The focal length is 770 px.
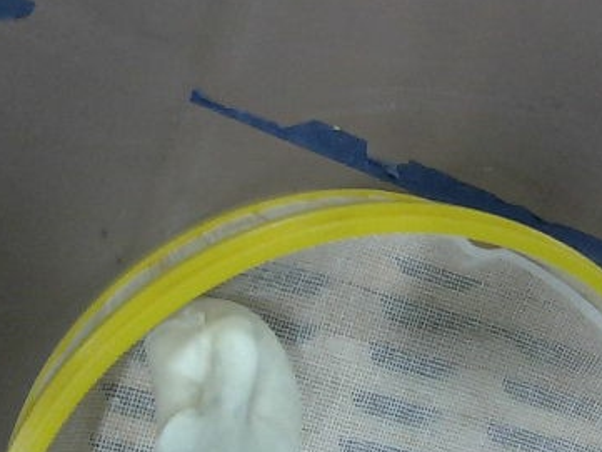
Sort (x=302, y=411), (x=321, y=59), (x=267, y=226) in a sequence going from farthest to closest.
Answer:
(x=321, y=59)
(x=302, y=411)
(x=267, y=226)

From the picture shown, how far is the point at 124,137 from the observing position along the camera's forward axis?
0.244 m

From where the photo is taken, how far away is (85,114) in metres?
0.240

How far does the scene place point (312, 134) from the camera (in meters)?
0.257

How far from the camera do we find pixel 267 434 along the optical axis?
21.9 cm

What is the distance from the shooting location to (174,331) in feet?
0.681

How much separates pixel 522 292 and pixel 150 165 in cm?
12.3

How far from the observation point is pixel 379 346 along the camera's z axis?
0.239 metres

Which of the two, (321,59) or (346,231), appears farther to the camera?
(321,59)

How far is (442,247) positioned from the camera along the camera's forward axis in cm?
23.3

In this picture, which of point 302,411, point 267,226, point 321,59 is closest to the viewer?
point 267,226

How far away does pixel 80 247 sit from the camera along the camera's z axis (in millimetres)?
244

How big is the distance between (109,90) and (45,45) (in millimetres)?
22

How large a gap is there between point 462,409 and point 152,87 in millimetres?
142

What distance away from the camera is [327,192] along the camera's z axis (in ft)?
0.841

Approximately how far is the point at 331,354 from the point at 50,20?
0.131 meters

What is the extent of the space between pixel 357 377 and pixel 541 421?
0.207 ft

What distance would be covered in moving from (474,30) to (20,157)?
0.154m

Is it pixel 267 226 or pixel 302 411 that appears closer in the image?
pixel 267 226

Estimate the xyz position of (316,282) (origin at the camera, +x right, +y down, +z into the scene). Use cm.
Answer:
(0.4, 1.7, 23.1)

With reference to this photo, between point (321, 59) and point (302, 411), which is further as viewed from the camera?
point (321, 59)

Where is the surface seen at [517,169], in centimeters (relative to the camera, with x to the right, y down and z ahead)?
(7.7, -2.0, 27.4)

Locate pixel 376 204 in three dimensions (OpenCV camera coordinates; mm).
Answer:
(20, -6, 205)
